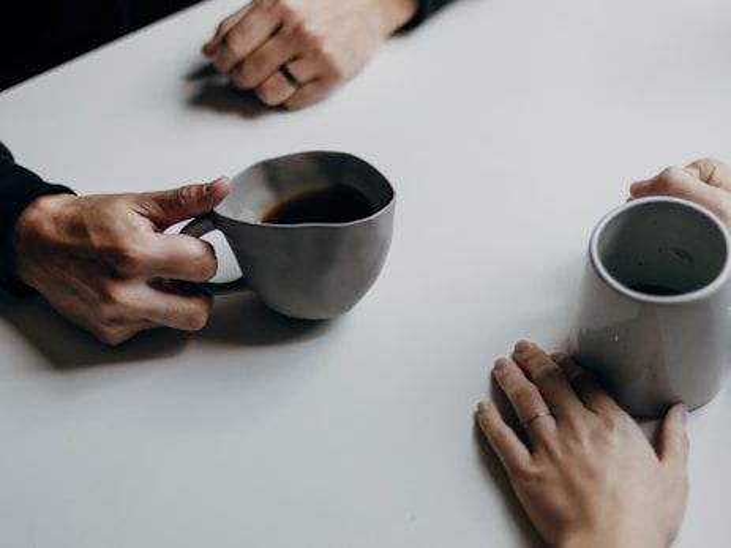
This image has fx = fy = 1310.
**depth from camera for the gray ceramic cup located at (303,245)
Answer in metres. Leave out the unit.**
0.713

**Estimate the camera's range to the cup rim located at (318,225). Answer in metres. Leave out the unit.**
0.703

**In this picture, how far from the camera is pixel (651,409)? Answer in metres. Leave out the unit.**
0.702

**What's the distance to pixel (344,425) from the camera position? Answer in metres. Leave out the unit.**
0.722

**Which is closest to the camera between pixel (524,286) and pixel (564,469)?**
pixel (564,469)

